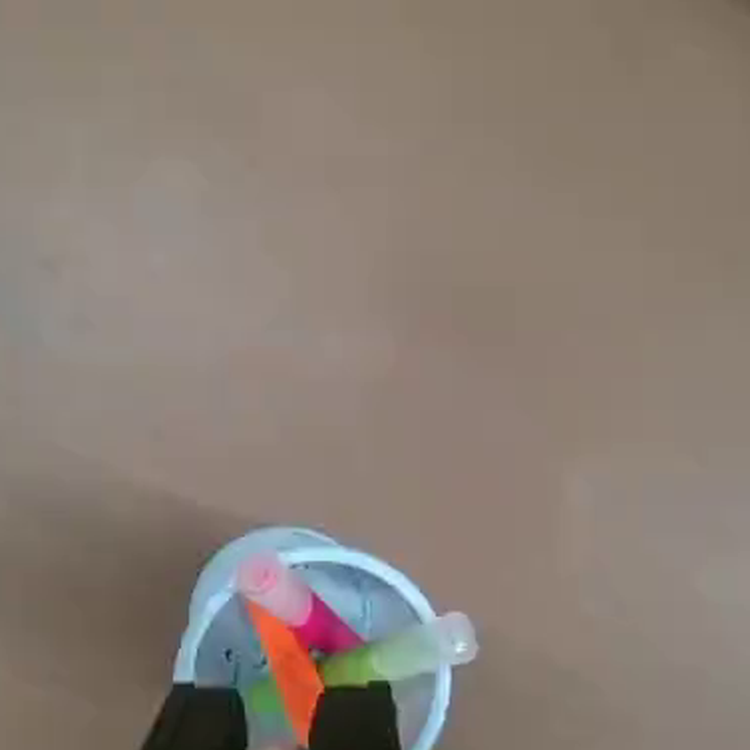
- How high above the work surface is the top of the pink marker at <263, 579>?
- about 9.9 centimeters
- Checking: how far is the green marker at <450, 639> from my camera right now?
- about 22.6 centimeters
